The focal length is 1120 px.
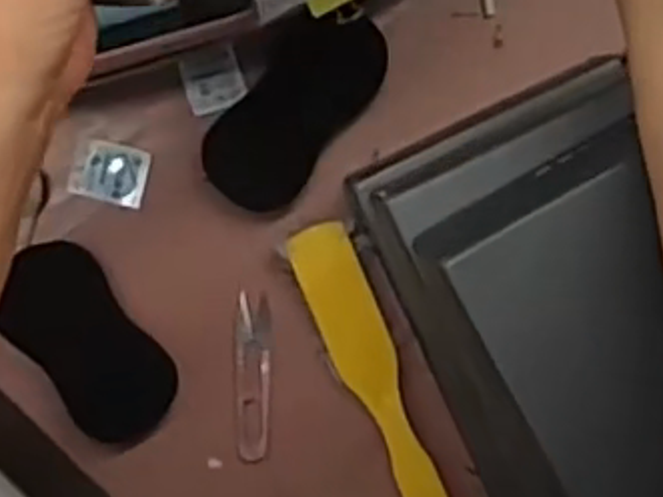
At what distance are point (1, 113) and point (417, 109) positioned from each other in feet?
1.370

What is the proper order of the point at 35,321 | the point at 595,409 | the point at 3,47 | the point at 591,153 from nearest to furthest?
the point at 3,47, the point at 595,409, the point at 591,153, the point at 35,321

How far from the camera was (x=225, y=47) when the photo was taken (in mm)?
669

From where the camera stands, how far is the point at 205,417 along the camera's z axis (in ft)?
2.275

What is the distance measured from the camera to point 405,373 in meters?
0.670

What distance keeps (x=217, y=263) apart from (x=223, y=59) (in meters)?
0.122

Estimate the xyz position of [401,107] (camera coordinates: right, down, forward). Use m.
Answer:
(0.043, -0.087, 0.698)

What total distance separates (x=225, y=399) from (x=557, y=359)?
0.328m

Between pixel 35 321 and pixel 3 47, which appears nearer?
pixel 3 47

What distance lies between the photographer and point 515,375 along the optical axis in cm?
41.1

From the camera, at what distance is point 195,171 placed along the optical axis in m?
0.673

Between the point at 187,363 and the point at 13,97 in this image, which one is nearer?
the point at 13,97

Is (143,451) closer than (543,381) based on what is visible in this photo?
No

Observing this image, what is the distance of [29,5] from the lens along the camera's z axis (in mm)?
297

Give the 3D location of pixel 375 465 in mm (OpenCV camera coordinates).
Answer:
(28, 137, 700)

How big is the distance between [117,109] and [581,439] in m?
0.380

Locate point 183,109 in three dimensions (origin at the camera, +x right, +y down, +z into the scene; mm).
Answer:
(-88, -83, 672)

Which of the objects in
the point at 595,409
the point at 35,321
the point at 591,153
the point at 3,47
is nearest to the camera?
the point at 3,47

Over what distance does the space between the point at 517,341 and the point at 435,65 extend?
0.318m

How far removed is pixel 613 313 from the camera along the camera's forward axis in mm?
394

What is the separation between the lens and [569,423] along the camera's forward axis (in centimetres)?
40.8

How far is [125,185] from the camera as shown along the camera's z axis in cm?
67.2

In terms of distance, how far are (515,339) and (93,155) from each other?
0.350 meters
